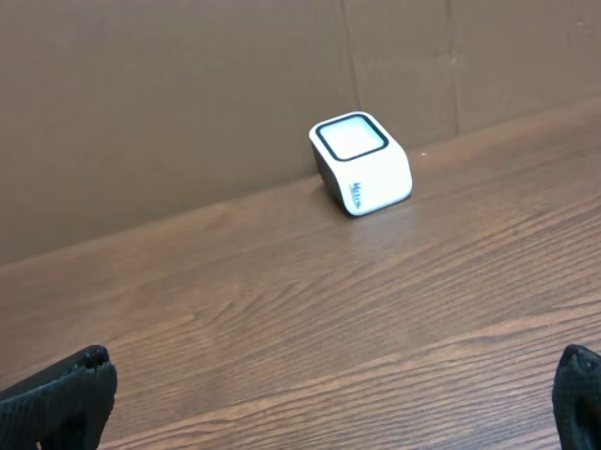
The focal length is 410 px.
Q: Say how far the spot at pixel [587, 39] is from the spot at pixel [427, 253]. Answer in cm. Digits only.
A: 46.7
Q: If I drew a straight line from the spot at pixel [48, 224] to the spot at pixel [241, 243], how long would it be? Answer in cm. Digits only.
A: 36.2
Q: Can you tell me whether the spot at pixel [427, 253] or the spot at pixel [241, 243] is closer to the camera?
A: spot at pixel [427, 253]
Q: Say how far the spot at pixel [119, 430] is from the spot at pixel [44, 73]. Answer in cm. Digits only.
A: 47.9
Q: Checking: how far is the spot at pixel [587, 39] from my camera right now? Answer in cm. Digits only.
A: 58.3
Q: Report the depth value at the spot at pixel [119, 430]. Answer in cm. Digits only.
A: 30.6
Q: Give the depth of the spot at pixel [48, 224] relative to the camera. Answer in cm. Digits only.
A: 65.6
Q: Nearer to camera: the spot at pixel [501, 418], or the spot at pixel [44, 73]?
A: spot at pixel [501, 418]
